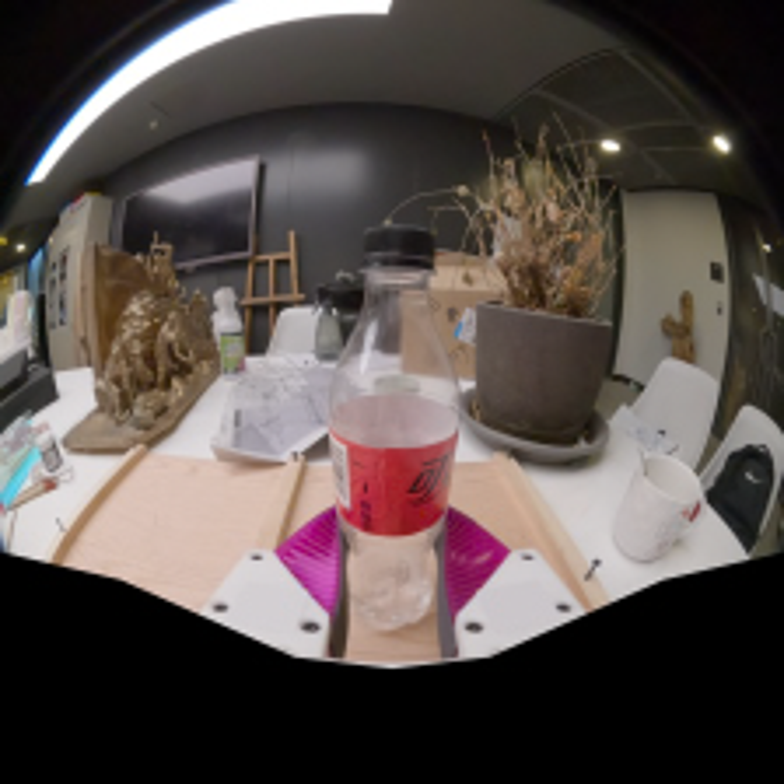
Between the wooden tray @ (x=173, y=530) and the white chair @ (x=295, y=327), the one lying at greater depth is the white chair.
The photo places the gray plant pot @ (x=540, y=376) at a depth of 357 mm.
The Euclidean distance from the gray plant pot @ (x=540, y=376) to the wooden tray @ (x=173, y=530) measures 466 mm.
